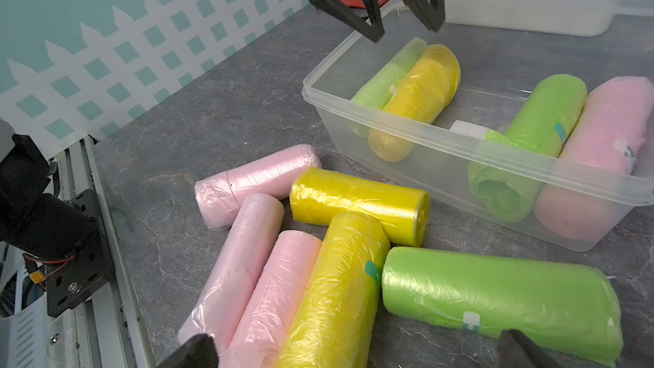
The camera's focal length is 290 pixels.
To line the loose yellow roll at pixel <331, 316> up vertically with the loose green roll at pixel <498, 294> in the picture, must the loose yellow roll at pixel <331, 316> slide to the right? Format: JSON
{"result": "yes"}
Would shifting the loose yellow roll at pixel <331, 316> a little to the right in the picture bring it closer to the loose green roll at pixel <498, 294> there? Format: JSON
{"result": "yes"}
